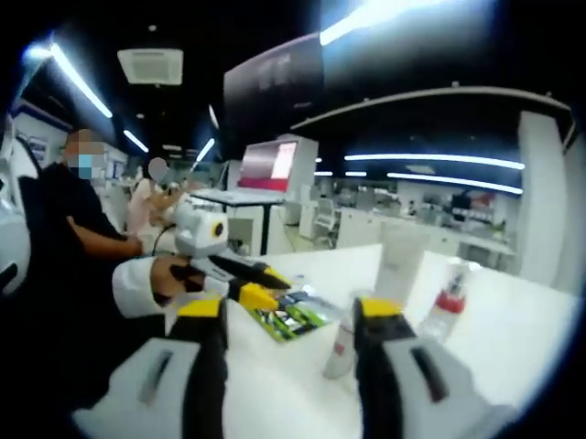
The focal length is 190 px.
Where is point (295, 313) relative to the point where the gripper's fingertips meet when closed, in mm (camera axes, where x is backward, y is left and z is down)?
(-191, 5, 119)

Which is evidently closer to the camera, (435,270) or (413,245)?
(413,245)

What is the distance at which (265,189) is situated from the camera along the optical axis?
0.77 metres

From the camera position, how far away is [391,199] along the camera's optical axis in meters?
4.77

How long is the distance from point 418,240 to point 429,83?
281.3cm

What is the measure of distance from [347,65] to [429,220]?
4.20 metres

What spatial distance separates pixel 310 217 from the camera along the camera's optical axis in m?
3.87

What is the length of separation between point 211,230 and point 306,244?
341.2cm

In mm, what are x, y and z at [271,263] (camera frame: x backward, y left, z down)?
(-558, 60, 138)

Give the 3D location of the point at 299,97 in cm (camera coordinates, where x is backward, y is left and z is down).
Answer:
(-60.4, -3.0, -44.0)

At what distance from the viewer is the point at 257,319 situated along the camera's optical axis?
0.29 m

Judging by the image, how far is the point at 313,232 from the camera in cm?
386.2

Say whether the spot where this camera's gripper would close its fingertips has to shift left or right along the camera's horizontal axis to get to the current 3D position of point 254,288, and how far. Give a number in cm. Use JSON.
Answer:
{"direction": "left", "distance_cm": 6.3}

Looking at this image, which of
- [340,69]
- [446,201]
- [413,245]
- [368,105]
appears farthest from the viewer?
[446,201]

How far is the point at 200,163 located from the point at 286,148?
502.1 centimetres

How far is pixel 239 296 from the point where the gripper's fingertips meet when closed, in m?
0.15

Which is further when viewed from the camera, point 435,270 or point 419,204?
point 419,204

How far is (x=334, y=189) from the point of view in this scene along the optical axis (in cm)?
543.7

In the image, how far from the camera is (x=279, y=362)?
0.652 feet

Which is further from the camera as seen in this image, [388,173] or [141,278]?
[388,173]

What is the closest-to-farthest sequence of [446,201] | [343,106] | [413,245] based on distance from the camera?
[413,245] < [343,106] < [446,201]

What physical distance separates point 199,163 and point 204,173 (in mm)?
343

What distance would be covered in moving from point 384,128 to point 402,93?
59.17 inches

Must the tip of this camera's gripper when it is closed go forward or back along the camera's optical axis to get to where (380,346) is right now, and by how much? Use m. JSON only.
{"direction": "back", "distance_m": 0.071}

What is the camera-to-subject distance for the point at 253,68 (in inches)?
26.82

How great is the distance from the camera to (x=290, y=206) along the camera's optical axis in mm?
4648

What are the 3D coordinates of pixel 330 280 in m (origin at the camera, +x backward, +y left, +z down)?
(-0.484, -0.105, 0.167)
